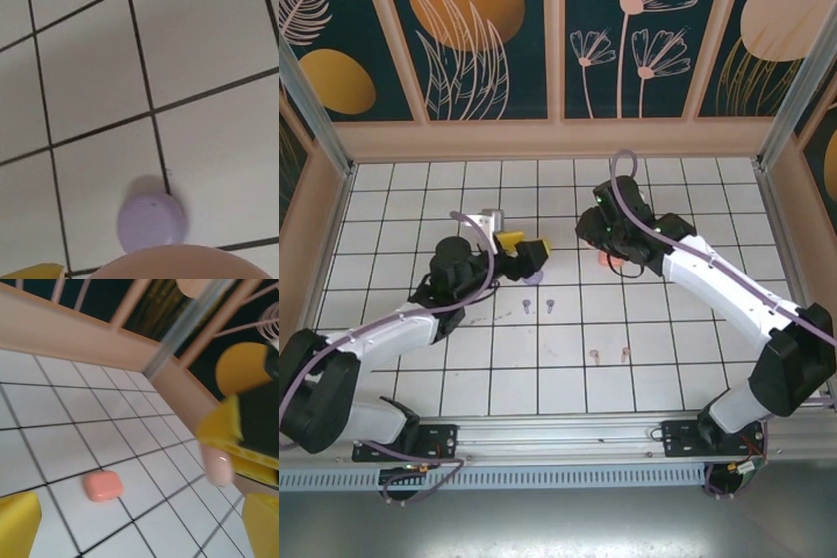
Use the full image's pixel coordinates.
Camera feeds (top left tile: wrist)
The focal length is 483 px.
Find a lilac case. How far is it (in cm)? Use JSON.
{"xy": [150, 220], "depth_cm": 31.2}
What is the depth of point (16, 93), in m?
0.42
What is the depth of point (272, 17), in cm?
30.4
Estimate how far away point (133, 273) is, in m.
0.09
